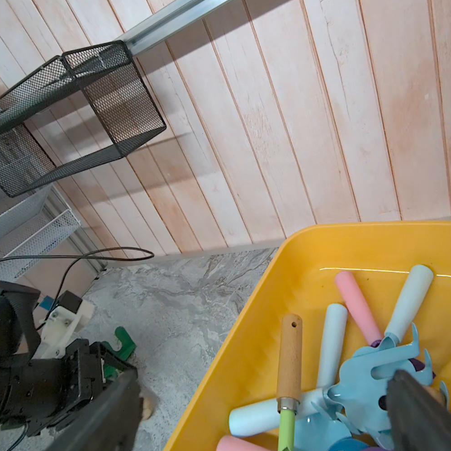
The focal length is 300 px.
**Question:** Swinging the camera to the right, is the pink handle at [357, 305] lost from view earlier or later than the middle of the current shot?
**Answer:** later

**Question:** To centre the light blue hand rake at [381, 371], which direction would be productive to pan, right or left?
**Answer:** right

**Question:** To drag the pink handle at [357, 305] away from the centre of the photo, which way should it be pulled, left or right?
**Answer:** right

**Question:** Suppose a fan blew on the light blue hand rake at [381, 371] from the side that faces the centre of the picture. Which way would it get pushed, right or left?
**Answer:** right

